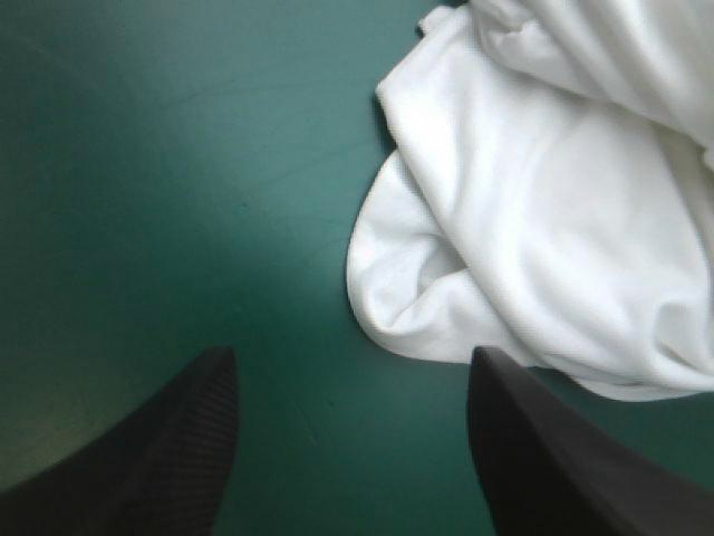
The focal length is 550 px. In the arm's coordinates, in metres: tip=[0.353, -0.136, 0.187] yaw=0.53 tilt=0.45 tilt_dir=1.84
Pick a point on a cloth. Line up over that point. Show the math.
Cloth: at (537, 218)
Going straight down, the gripper lands at: (326, 336)
Gap right in the picture: about 0.078 m
Gap up in the picture: about 0.044 m
Picture right, in the arm's axes = (cos(yaw), sin(yaw)) = (cos(0.53), sin(0.53)) = (0.863, 0.506)
Picture up, in the arm's axes = (-sin(yaw), cos(yaw)) = (-0.506, 0.863)
Move = gap right * picture right + gap up * picture up = 0.078 * (0.863, 0.506) + 0.044 * (-0.506, 0.863) = (0.045, 0.077) m
Goal = tip + move = (0.353, -0.136) + (0.045, 0.077) = (0.398, -0.059) m
Length of the move = sqrt(0.045^2 + 0.077^2) = 0.089 m
Lined up before the move (within 0.02 m)? 0.089 >= 0.02, so no
